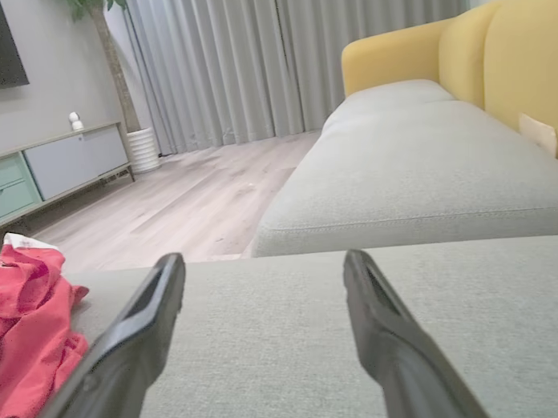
**Question:** Of point x=489, y=163 and point x=295, y=54, which is a longer way from the camera? Answer in a sentence.
**Answer:** My answer is point x=295, y=54.

**Question:** Is the grey-and-yellow sofa at x=426, y=169 more distant from the camera than 100 cm? (yes/no)
**Answer:** No.

**Question:** What distance separates point x=103, y=198 from the camera in cm? Tell me briefly.
**Answer:** Close to 282 cm.

